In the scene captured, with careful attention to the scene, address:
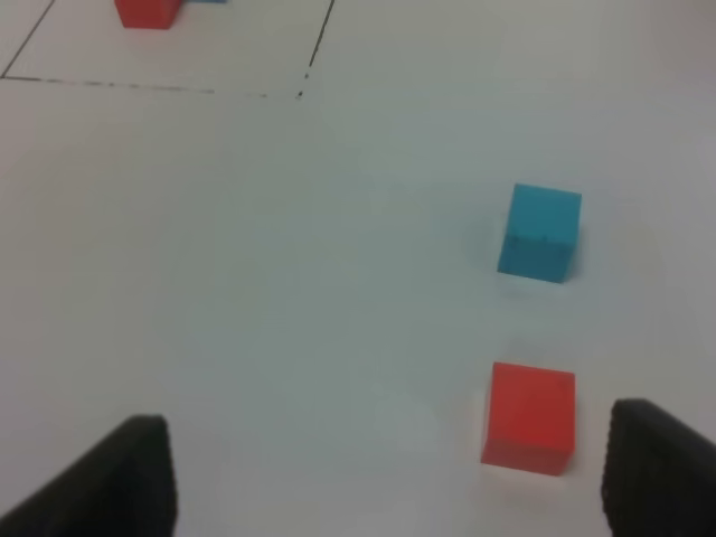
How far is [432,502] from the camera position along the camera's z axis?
337 mm

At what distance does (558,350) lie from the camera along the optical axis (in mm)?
386

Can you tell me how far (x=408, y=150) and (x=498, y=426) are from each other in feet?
0.742

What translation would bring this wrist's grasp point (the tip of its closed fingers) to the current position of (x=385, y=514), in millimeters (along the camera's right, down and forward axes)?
(10, 89, 214)

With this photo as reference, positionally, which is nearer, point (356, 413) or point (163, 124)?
point (356, 413)

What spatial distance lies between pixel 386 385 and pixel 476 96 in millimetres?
250

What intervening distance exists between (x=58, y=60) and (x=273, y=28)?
17.2 cm

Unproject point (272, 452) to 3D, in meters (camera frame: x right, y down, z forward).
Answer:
(-0.045, 0.095, 0.353)

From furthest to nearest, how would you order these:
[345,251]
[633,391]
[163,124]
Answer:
[163,124] > [345,251] > [633,391]

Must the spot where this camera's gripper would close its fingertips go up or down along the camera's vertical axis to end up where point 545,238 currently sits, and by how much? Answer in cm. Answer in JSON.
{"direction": "up", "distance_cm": 4.7}

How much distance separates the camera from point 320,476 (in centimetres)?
34.6

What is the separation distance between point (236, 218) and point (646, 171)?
27.7cm

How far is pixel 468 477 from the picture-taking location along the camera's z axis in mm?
345

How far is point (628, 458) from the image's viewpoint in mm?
110

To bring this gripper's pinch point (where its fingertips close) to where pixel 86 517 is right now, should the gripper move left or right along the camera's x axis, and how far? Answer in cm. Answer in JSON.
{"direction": "left", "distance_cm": 3.7}

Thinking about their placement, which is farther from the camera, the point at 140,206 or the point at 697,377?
the point at 140,206

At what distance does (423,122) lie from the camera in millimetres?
499

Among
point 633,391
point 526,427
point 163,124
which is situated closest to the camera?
point 526,427

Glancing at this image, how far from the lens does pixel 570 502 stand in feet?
1.107

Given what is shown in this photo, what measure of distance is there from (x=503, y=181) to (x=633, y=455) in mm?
369

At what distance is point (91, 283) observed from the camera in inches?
16.46

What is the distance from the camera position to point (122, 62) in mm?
544

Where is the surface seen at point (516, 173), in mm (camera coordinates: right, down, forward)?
(106, -65, 466)

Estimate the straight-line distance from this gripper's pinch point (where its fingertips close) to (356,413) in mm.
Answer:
250

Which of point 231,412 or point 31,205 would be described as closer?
point 231,412

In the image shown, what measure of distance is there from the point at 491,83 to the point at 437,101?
4.6 cm

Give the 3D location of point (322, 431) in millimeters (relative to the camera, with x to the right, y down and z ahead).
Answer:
(-20, 85, 360)
